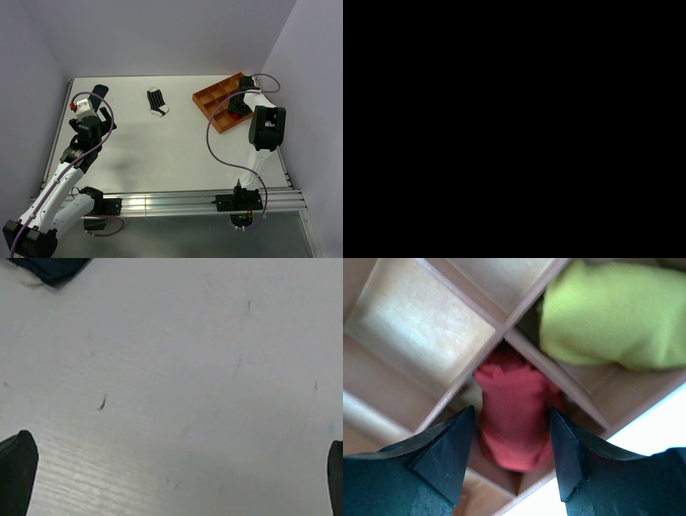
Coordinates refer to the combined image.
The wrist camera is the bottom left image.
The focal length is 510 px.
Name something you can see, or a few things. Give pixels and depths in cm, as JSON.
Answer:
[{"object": "table", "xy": [216, 503], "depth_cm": 35.7}]

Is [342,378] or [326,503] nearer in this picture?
[326,503]

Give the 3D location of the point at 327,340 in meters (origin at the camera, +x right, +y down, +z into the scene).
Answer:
(0.130, -0.039, 0.412)

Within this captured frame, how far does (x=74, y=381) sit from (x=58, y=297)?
0.070m

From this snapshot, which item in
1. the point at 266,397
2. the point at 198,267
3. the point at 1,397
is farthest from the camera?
the point at 198,267

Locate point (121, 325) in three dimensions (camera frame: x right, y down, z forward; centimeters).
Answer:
(-3.8, -4.7, 39.4)

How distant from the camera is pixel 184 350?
39.3 cm

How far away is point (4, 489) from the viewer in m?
0.129

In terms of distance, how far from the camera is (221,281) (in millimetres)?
418

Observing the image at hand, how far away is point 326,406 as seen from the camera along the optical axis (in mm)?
392

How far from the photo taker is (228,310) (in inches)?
16.15

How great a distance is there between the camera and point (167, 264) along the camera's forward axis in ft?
1.369

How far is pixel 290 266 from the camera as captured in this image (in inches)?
17.02

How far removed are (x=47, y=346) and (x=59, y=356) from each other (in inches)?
0.47

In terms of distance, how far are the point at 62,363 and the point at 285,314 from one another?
0.601ft

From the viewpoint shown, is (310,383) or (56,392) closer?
(56,392)

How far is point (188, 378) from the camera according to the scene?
1.267 feet

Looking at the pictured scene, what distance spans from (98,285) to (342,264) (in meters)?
0.213
